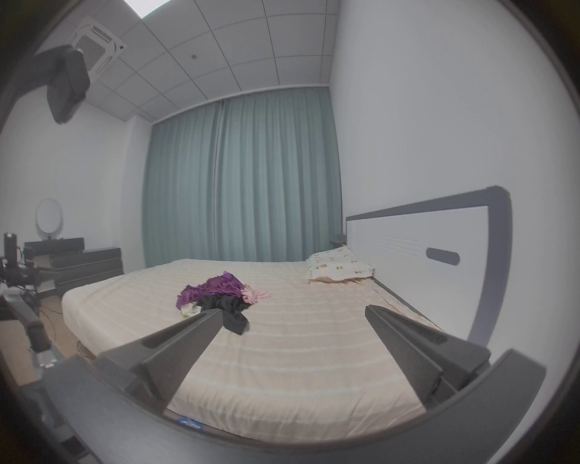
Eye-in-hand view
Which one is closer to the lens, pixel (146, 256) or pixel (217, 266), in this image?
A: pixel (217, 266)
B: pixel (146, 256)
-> A
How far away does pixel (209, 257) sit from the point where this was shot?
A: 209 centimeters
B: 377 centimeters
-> A
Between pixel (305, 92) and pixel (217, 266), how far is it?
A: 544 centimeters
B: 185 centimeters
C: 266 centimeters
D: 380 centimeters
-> C
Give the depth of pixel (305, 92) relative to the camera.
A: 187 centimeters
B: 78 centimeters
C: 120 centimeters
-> A
